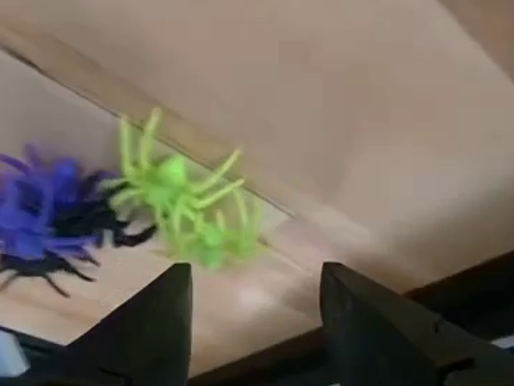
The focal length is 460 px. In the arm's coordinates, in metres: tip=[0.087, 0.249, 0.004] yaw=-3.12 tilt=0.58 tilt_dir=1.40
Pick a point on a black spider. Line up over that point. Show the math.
Black spider: at (91, 232)
Where the gripper would land: (266, 246)
Error right in the image ~ -0.042 m
Error up in the image ~ 0.009 m
Image right, in the arm's axes = (cos(yaw), sin(yaw)) = (cos(-3.12), sin(-3.12)) = (-1.000, -0.022)
Image up, in the arm's axes = (-sin(yaw), cos(yaw)) = (0.022, -1.000)
Move = error right * image right + error up * image up = -0.042 * (-1.000, -0.022) + 0.009 * (0.022, -1.000) = (0.042, -0.008) m
New position = tip + move = (0.087, 0.249) + (0.042, -0.008) = (0.129, 0.241) m
Length of the move = sqrt(0.042**2 + (-0.008)**2) = 0.043 m
Lined up before moving (within 0.02 m)? 0.043 >= 0.02, so no
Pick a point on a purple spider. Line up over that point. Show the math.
Purple spider: at (21, 211)
Where the gripper would land: (266, 246)
Error right in the image ~ -0.055 m
Error up in the image ~ 0.017 m
Image right, in the arm's axes = (cos(yaw), sin(yaw)) = (cos(-3.12), sin(-3.12)) = (-1.000, -0.022)
Image up, in the arm's axes = (-sin(yaw), cos(yaw)) = (0.022, -1.000)
Move = error right * image right + error up * image up = -0.055 * (-1.000, -0.022) + 0.017 * (0.022, -1.000) = (0.055, -0.016) m
New position = tip + move = (0.087, 0.249) + (0.055, -0.016) = (0.142, 0.233) m
Length of the move = sqrt(0.055**2 + (-0.016)**2) = 0.057 m
Lined up before moving (within 0.02 m)? 0.057 >= 0.02, so no
